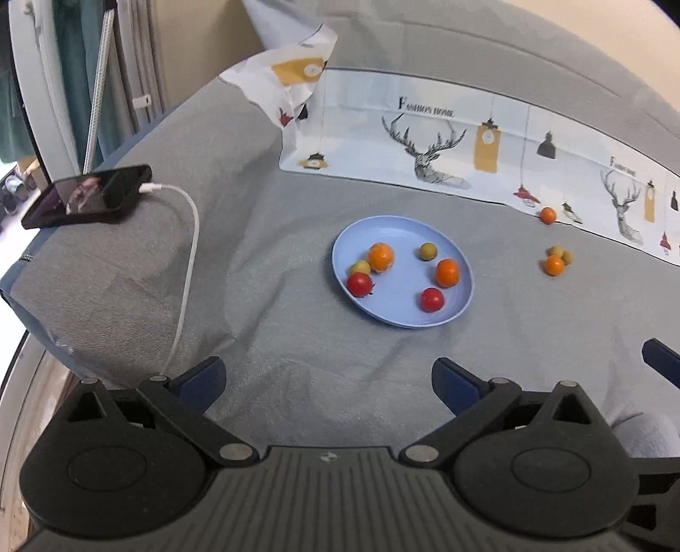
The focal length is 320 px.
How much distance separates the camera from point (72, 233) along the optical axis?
0.210 m

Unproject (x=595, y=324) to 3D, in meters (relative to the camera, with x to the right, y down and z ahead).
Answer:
(0.443, 0.069, 0.389)

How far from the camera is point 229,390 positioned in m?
0.294

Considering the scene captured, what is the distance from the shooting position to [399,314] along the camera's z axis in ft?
1.257

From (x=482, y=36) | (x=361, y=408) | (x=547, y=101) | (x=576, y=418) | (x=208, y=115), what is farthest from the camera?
(x=547, y=101)

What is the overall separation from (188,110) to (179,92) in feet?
2.116

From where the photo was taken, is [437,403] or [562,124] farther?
[562,124]

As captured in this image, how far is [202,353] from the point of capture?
0.282 m

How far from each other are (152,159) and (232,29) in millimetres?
677

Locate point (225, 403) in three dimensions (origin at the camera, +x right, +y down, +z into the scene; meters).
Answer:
(-0.105, 0.118, 0.284)

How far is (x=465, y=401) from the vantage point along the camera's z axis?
4.11 inches

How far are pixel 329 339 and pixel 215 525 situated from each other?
0.317 metres

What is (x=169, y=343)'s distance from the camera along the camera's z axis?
232mm

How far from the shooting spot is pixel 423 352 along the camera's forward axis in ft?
1.156

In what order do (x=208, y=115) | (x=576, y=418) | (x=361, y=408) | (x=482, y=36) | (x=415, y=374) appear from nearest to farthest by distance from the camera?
(x=576, y=418), (x=361, y=408), (x=415, y=374), (x=208, y=115), (x=482, y=36)

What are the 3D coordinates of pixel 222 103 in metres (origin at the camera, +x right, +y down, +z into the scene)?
(-0.167, -0.274, 0.403)

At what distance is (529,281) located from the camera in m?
0.442

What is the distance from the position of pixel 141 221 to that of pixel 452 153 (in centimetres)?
64.4

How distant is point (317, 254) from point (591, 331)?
460mm

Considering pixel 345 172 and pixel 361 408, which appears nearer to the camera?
pixel 361 408

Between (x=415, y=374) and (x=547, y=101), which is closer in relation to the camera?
(x=415, y=374)

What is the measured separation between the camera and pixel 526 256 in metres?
0.479

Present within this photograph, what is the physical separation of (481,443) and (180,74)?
110.5 cm
